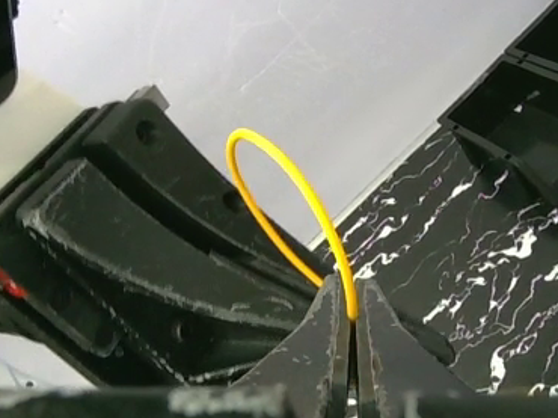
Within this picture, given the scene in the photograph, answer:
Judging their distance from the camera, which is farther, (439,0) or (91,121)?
(439,0)

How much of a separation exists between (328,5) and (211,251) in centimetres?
61.9

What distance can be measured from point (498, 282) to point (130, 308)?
1.749ft

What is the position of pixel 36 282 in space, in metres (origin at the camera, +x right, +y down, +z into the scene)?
(-0.060, 0.018, 0.155)

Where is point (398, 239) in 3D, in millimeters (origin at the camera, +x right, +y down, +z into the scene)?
(153, 38, 739)

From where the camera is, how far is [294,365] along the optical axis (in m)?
0.09

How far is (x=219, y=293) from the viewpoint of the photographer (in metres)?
0.17

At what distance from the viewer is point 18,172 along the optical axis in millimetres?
172

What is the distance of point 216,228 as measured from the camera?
0.18 m

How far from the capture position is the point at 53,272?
15.7 cm

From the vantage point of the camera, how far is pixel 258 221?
0.18m

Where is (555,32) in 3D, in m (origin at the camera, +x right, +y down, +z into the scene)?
(0.348, -0.223, 0.704)

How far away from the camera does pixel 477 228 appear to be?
0.67 meters

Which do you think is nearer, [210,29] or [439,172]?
[210,29]

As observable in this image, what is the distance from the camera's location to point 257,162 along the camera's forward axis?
80.2 cm

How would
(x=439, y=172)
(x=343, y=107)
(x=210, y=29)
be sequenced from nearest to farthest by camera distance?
1. (x=210, y=29)
2. (x=439, y=172)
3. (x=343, y=107)

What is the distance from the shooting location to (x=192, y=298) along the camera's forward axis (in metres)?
0.16

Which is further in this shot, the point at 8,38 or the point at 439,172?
the point at 439,172

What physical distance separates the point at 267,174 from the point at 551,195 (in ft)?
1.24

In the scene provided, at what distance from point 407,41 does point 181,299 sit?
2.346 feet

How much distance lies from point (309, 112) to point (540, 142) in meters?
0.30

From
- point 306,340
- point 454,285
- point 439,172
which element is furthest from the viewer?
point 439,172

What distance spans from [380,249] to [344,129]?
7.39 inches
